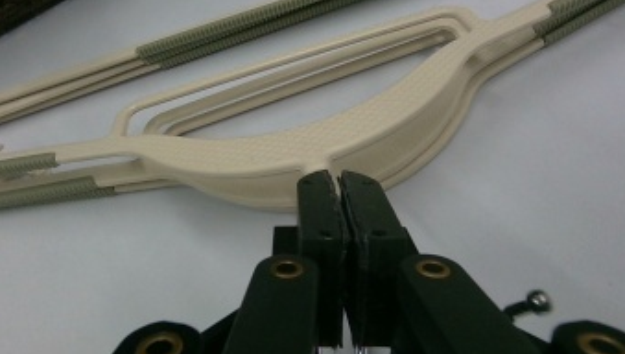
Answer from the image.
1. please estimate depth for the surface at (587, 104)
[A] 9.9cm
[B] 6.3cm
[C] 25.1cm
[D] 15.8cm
D
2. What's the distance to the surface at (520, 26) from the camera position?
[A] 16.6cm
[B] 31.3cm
A
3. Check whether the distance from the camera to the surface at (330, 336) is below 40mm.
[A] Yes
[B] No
B
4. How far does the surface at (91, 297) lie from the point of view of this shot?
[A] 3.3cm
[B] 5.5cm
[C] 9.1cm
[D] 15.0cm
D
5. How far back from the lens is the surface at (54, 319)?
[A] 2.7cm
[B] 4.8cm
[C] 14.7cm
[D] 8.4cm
C
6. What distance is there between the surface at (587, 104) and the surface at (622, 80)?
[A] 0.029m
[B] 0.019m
B
